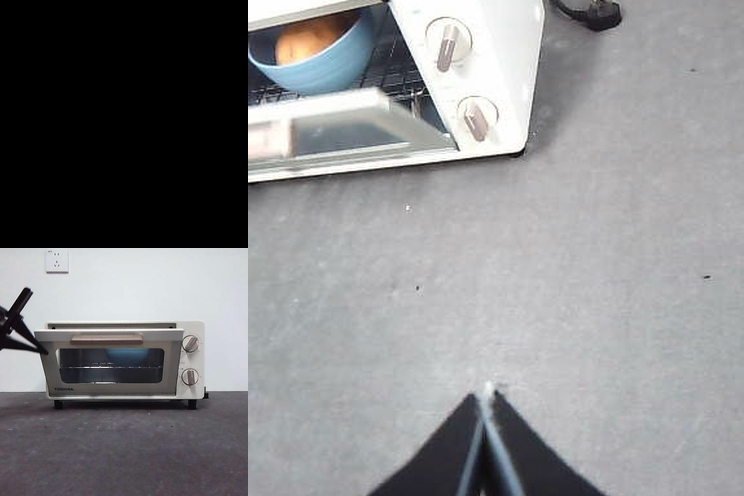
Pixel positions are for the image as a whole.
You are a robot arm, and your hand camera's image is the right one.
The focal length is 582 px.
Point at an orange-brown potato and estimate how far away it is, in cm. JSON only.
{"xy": [309, 41], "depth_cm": 50.0}
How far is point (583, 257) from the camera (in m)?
0.50
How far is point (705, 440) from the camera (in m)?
0.40
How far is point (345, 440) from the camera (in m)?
0.47
